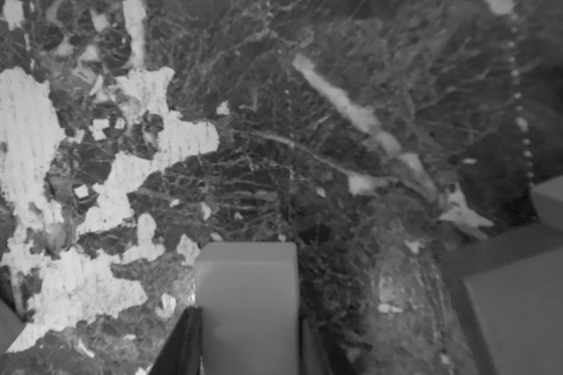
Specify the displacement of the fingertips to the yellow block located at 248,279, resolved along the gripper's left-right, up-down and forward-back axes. To get to the yellow block located at 248,279: 0.001 meters left, 0.022 meters up and 0.003 meters back.
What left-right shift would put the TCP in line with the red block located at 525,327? Should be 0.071 meters right.
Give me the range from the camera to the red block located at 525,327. It's 0.079 meters away.
